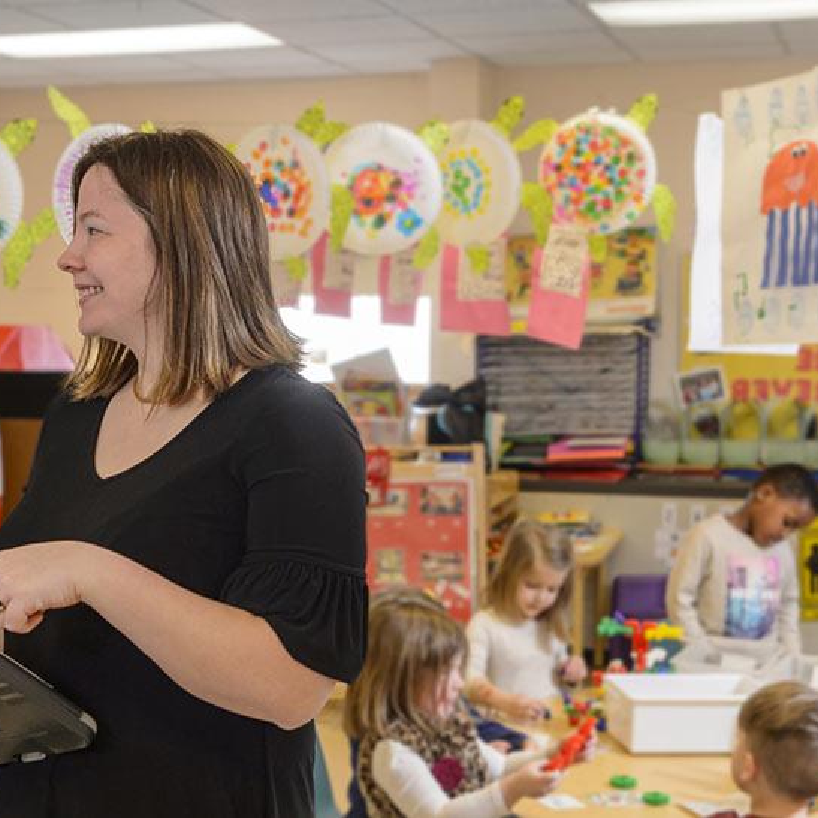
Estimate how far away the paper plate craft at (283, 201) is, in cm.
358.8
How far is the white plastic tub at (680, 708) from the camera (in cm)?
302.9
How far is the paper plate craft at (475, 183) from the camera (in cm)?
382.6
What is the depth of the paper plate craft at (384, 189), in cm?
369.7
